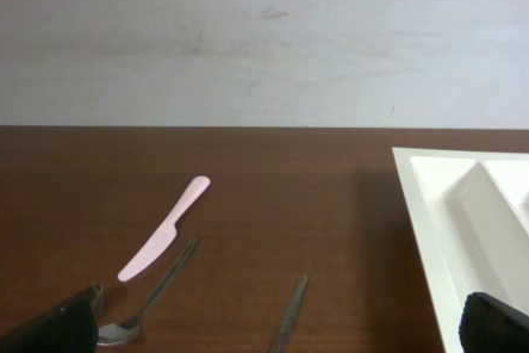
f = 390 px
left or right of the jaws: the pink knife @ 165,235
Left.

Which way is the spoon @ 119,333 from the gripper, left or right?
Left.

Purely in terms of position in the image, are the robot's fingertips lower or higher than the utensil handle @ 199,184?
Lower.

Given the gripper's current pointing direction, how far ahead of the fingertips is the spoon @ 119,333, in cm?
13.1 cm.

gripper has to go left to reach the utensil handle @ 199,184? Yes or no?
Yes.

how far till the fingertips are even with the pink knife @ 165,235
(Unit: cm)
24.6 cm.

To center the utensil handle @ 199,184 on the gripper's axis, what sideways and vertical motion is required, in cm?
Left by 9.8 cm / down by 13.6 cm.

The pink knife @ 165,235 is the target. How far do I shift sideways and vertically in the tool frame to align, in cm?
Left by 11.5 cm / down by 14.6 cm.

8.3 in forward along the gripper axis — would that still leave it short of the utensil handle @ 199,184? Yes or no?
Yes.

